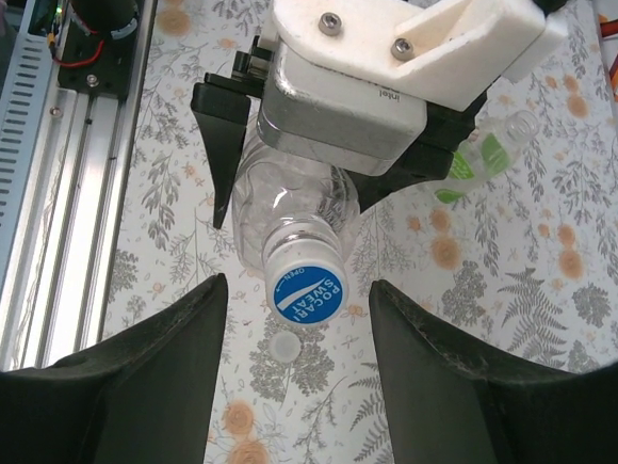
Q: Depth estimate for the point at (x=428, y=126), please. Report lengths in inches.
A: Looks like 4.6 inches.
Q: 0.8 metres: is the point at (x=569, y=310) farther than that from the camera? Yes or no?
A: No.
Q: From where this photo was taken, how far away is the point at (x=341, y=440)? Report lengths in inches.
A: Approximately 16.9 inches.
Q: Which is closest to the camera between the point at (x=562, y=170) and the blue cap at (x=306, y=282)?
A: Should be the blue cap at (x=306, y=282).
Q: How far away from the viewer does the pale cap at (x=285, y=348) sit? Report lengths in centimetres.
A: 43.9 centimetres from the camera.
